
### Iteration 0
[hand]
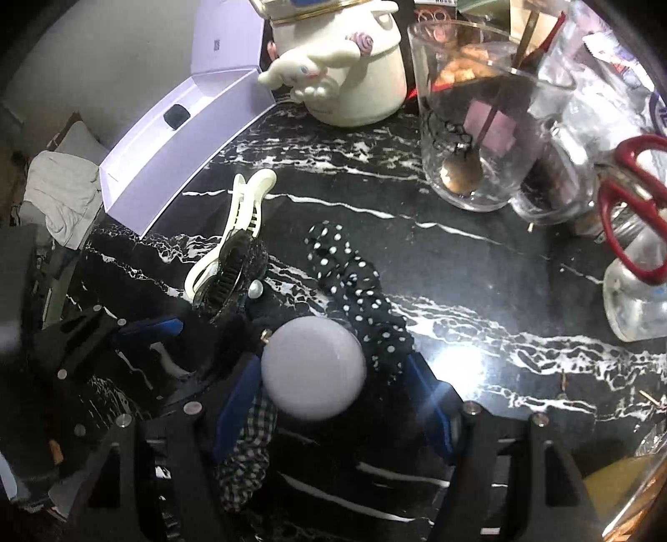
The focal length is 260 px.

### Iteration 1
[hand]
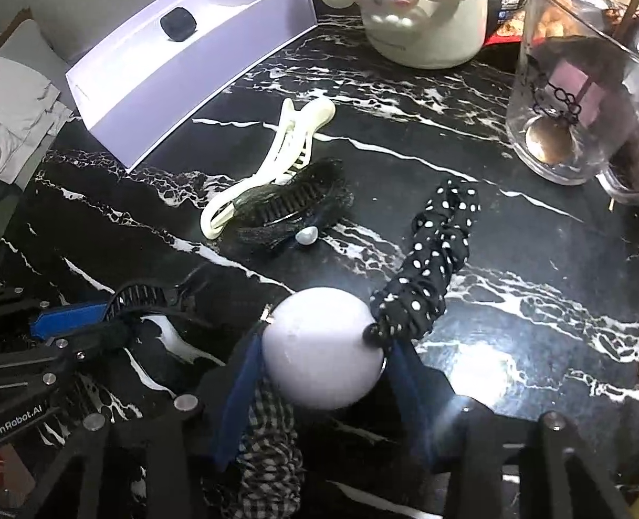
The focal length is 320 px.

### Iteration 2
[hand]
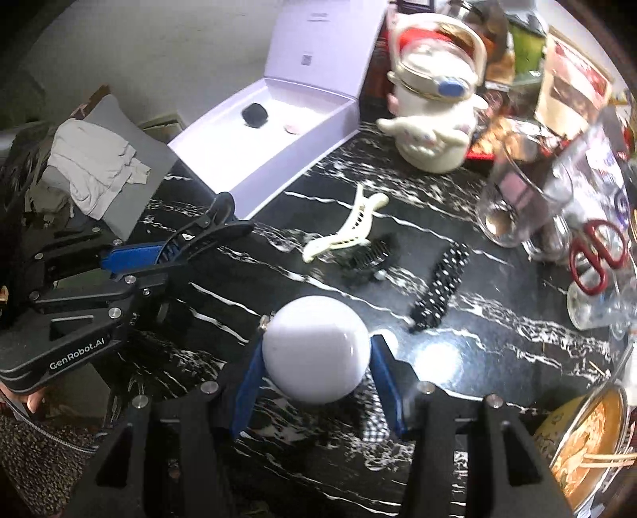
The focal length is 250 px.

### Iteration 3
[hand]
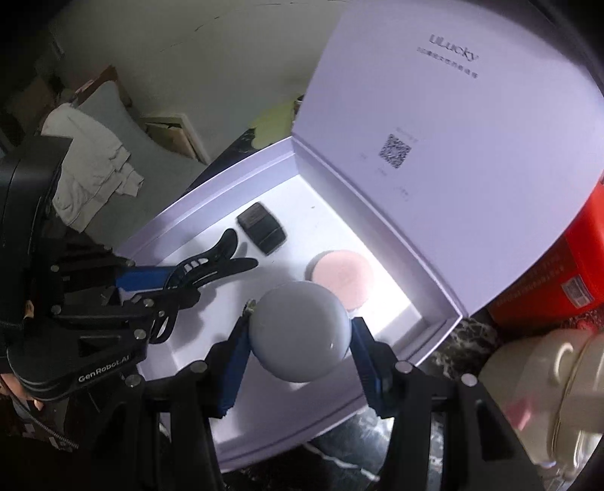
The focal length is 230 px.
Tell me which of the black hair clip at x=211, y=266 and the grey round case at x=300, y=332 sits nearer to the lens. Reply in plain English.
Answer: Looking at the black hair clip at x=211, y=266 and the grey round case at x=300, y=332, the camera sits closer to the grey round case.
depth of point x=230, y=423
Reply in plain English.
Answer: Seen from the camera, point x=230, y=423 lies at a depth of 0.16m.
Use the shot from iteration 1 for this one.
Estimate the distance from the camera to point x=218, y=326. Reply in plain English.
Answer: The range from the camera to point x=218, y=326 is 0.17m.
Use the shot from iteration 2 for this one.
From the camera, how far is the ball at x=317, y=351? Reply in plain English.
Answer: The ball at x=317, y=351 sits 0.10m from the camera.
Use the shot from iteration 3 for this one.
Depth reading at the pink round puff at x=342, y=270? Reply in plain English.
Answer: Looking through the camera, the pink round puff at x=342, y=270 is about 0.19m away.
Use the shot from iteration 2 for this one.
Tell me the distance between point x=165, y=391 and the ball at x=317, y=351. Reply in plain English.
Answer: Point x=165, y=391 and the ball at x=317, y=351 are 0.26m apart.
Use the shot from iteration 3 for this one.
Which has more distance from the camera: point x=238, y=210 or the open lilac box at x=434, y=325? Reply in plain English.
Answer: Of the open lilac box at x=434, y=325 and point x=238, y=210, the one sitting further away is point x=238, y=210.
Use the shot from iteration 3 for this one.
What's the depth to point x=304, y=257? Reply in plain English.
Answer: The distance from the camera to point x=304, y=257 is 0.22m.
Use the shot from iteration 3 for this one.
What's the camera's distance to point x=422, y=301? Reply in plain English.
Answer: Point x=422, y=301 lies at roughly 0.17m from the camera.
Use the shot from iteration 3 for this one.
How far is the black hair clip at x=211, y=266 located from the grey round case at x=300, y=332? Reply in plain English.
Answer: The straight-line distance between the black hair clip at x=211, y=266 and the grey round case at x=300, y=332 is 0.09m.
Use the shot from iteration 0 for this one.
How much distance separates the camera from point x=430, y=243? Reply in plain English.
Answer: The distance between the camera and point x=430, y=243 comes out to 0.15m.
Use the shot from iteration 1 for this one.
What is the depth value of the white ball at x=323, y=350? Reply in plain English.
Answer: In camera coordinates, the white ball at x=323, y=350 has a depth of 0.11m.
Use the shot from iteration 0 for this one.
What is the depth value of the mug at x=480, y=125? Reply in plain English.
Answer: The mug at x=480, y=125 lies at roughly 0.08m from the camera.
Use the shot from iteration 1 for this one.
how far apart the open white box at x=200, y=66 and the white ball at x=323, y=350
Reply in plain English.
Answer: Measured point to point, the open white box at x=200, y=66 and the white ball at x=323, y=350 are 0.24m apart.
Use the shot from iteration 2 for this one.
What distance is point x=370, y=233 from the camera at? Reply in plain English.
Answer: Judging by eye, point x=370, y=233 is 0.26m from the camera.
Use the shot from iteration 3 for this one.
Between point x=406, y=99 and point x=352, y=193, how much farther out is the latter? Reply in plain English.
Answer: The depth gap between point x=406, y=99 and the farther point x=352, y=193 is 0.07m.
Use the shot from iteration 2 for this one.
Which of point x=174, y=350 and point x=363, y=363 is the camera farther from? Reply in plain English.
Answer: Of point x=174, y=350 and point x=363, y=363, the more distant from the viewpoint is point x=174, y=350.
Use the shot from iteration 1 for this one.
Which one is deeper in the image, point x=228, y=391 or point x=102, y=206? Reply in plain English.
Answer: Looking at point x=102, y=206 and point x=228, y=391, the one further back is point x=102, y=206.
